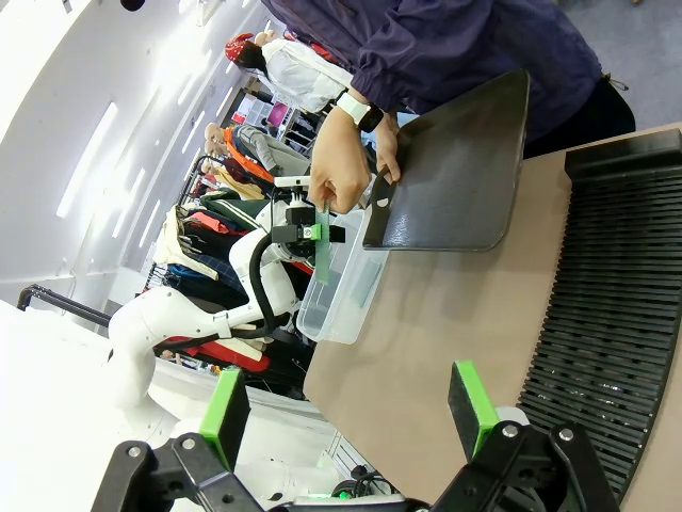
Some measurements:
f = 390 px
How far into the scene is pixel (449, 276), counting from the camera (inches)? about 27.0 in
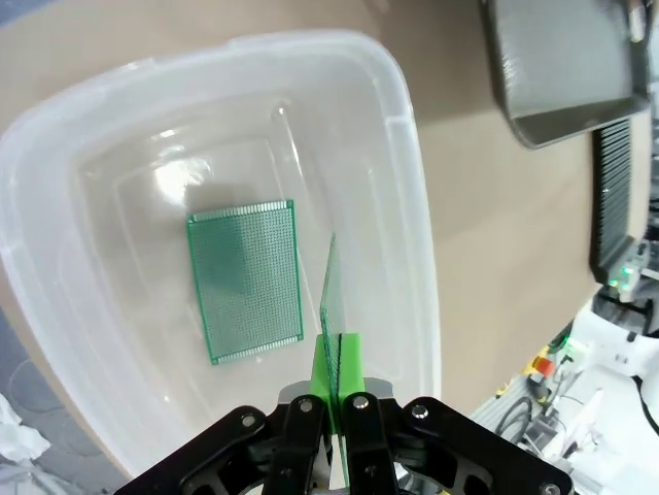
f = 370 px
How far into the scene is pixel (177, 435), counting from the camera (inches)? about 10.9 in
